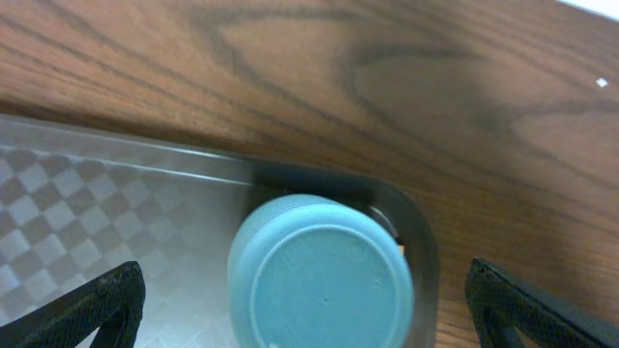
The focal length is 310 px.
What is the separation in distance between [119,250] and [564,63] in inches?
12.24

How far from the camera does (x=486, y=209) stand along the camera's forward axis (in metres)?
0.196

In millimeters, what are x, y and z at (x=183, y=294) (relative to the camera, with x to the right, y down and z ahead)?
(-66, 65, 167)

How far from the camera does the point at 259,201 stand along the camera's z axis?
179 millimetres

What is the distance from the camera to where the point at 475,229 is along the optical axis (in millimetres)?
193

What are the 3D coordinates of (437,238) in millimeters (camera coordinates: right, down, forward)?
(79, 40, 189)

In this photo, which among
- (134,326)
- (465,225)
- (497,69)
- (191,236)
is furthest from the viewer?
(497,69)

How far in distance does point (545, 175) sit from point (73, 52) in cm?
30.4

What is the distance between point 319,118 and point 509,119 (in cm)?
12.8

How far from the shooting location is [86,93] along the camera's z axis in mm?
178

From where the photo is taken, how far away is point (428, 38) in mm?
210

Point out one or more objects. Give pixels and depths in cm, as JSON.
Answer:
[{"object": "upturned light blue cup", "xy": [324, 281], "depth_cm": 9.3}]

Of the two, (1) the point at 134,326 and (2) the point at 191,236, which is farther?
(2) the point at 191,236

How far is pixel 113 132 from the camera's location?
17.0 cm

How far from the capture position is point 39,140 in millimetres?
168

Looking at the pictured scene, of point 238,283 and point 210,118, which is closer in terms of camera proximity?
point 238,283

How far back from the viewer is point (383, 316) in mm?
94

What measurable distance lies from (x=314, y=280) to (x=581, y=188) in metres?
0.215
